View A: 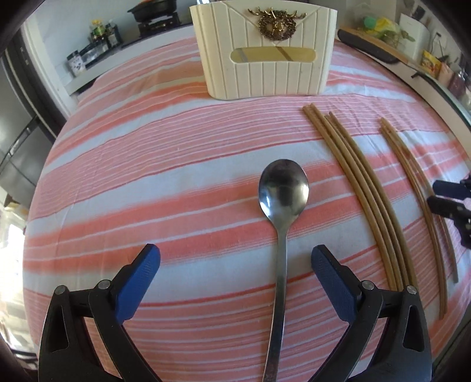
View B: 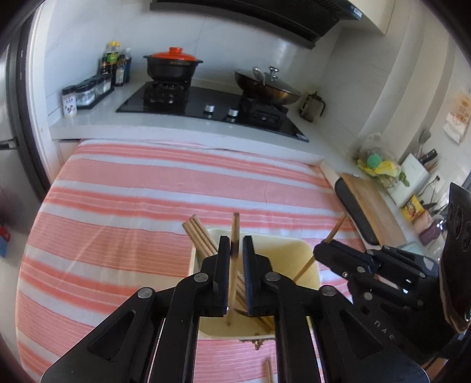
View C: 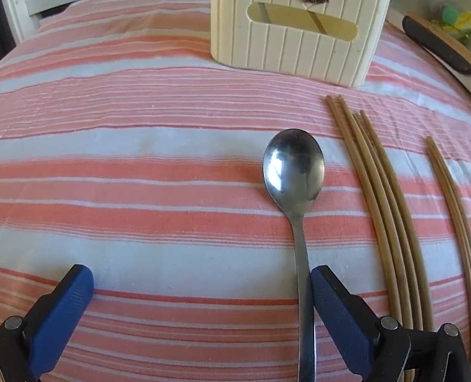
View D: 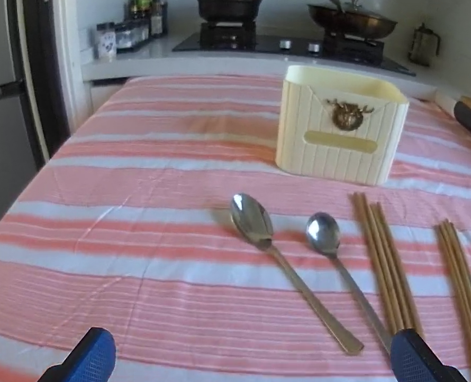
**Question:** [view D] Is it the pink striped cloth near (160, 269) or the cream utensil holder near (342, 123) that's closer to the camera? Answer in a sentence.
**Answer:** It's the pink striped cloth.

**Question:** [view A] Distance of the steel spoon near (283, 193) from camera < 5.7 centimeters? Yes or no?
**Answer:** no

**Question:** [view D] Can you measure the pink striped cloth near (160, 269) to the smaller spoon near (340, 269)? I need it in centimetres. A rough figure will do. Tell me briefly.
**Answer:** Best guess: 17 centimeters.

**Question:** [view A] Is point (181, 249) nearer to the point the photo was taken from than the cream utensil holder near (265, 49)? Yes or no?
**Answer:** yes

